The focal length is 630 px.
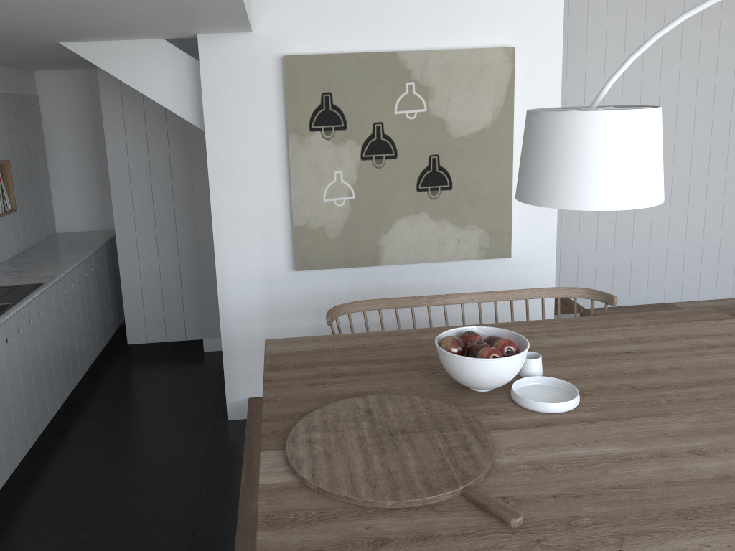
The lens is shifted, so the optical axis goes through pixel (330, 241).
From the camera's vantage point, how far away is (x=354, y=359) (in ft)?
8.17

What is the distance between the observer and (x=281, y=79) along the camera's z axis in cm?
355

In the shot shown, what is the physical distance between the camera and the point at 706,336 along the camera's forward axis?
2.56 m

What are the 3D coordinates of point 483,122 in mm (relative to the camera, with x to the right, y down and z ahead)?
(872, -684, 3636)

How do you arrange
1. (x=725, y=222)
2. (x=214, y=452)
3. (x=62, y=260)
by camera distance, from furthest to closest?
(x=725, y=222), (x=62, y=260), (x=214, y=452)

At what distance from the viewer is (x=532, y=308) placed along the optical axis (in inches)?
156

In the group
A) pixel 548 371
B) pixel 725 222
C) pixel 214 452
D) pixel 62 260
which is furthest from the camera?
pixel 725 222

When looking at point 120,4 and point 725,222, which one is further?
point 725,222

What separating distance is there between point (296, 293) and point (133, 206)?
1.74 m

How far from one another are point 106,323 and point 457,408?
3.75m

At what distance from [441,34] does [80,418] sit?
3.22 metres

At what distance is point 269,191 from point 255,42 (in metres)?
0.83

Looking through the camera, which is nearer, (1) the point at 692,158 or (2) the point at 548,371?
(2) the point at 548,371

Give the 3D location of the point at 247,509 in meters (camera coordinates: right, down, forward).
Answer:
(-0.36, 1.18, 2.80)

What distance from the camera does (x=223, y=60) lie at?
3.50 meters

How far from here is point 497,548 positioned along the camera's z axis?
1.39 m

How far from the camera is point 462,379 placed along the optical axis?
2096 millimetres

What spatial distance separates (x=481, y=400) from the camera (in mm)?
2093

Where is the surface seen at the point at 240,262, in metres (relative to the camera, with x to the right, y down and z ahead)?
(-0.53, 0.12, 3.73)

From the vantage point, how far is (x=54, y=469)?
11.3ft

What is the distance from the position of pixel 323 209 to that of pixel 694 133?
11.0ft

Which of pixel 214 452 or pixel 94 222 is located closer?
pixel 214 452

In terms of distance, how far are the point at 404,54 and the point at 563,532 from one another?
106 inches
